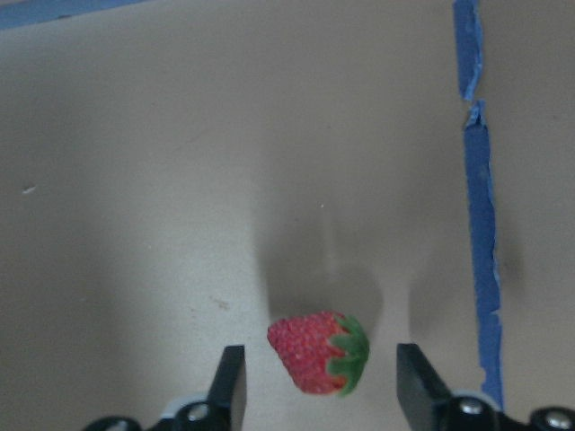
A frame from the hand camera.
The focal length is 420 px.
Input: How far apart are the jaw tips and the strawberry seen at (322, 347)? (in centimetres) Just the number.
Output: 0.8
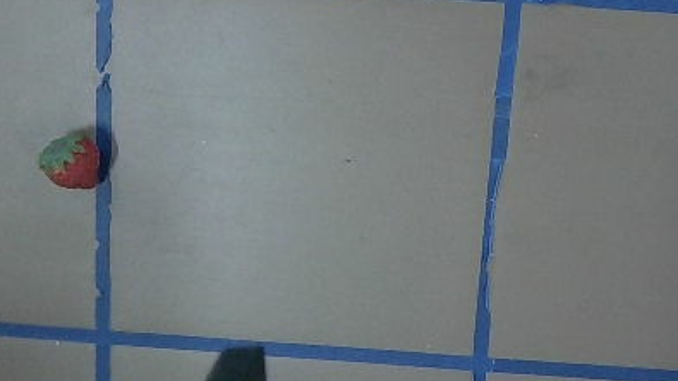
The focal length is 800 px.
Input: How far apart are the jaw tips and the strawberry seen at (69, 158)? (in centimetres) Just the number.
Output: 38.2
